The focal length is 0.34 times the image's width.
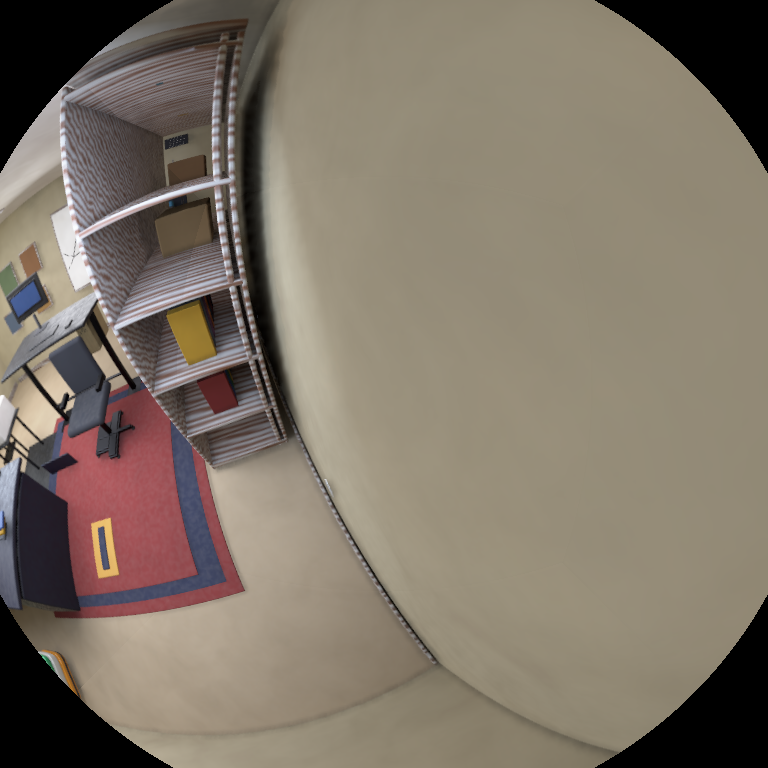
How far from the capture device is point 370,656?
1008 millimetres

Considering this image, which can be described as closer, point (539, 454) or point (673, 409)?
point (673, 409)

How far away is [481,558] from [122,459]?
9.213 feet

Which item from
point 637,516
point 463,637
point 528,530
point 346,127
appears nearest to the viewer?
point 637,516

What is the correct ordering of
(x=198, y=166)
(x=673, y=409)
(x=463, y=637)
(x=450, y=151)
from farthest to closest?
(x=198, y=166), (x=463, y=637), (x=450, y=151), (x=673, y=409)

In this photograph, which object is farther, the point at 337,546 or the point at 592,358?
the point at 337,546

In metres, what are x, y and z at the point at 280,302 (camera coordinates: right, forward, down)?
(-0.416, 0.972, -0.328)

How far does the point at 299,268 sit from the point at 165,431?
2.237 metres

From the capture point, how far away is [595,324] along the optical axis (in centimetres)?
11.3

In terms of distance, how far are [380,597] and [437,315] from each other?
5.869 ft

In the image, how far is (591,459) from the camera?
0.134 meters

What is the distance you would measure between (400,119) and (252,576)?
2064mm

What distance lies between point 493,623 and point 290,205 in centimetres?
98.1

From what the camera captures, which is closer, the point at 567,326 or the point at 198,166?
the point at 567,326

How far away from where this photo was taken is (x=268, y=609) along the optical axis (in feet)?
3.696

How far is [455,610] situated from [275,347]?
67.25 inches

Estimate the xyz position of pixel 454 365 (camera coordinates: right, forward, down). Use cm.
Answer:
(6.4, 23.5, -1.7)

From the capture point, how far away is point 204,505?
148.7 centimetres

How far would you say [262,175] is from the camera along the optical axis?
0.731 metres

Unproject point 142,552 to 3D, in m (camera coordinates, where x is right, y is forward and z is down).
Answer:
(-1.795, 1.071, 1.253)

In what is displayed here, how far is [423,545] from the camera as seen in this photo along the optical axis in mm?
458

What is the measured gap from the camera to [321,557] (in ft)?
4.729

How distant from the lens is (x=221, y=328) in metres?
1.377
